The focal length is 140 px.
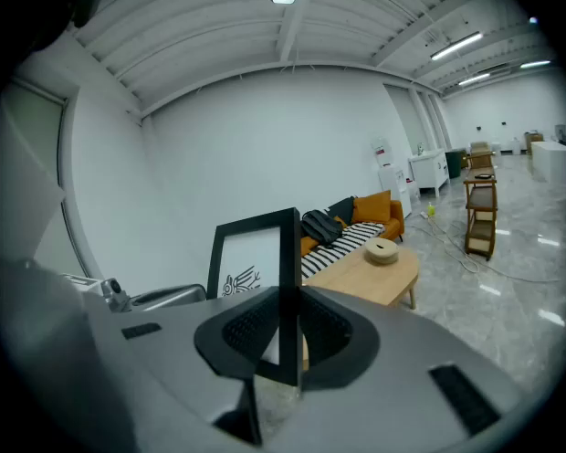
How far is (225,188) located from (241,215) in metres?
0.365

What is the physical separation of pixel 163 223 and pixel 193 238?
42.1cm

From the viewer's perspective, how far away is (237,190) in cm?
149.3

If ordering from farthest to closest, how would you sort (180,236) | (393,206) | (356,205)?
(356,205) > (180,236) > (393,206)

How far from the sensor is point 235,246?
14.6 centimetres

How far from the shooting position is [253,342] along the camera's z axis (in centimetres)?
7.3

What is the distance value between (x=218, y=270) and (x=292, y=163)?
1.652m

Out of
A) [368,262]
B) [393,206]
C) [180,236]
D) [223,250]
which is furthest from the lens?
[180,236]

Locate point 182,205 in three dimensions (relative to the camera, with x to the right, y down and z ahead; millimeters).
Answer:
(-1168, -238, 1380)

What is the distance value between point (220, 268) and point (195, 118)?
2001 mm

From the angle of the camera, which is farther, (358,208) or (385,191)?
(358,208)

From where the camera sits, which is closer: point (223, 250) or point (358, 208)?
point (223, 250)

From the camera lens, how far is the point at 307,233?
5.112 feet

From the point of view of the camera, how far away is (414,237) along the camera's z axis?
4.323 feet

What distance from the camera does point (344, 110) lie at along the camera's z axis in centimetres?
157.4

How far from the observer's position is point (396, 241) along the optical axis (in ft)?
4.686

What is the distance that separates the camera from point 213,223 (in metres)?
1.488

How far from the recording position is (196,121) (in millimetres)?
1245

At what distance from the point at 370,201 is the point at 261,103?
5.965 ft

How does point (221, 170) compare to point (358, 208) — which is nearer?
point (221, 170)

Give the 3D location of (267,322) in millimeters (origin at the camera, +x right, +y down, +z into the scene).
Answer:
(-12, 72, 91)

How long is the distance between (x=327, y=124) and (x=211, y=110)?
1529mm

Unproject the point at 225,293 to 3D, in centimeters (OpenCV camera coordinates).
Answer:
(-6.2, 7.3, 13.5)
